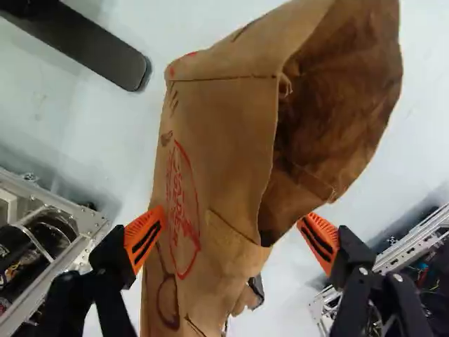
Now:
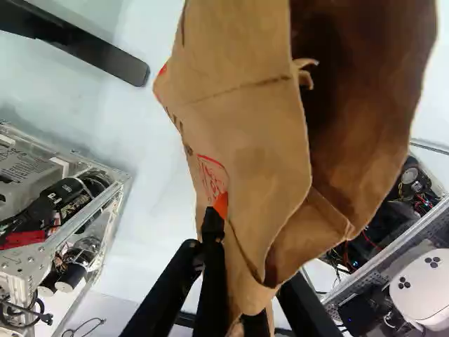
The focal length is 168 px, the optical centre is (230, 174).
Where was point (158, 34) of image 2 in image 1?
[171, 15]
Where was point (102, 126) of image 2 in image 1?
[75, 141]
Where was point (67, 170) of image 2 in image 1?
[15, 210]
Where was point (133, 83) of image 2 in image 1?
[125, 85]
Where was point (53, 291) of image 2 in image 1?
out of view
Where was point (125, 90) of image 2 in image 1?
[113, 94]
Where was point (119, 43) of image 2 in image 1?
[108, 23]
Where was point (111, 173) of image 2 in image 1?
[78, 217]
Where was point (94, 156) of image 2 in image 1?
[61, 183]
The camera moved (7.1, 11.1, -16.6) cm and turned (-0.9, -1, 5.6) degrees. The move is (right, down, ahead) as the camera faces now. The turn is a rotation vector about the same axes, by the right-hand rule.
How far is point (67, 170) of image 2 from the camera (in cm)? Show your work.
In image 1: (15, 210)
Lens distortion: too large to triangulate
Estimated depth ≈ 47.3 cm
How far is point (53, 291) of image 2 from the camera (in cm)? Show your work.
In image 1: out of view, so can't triangulate
Estimated depth ≈ 52.2 cm
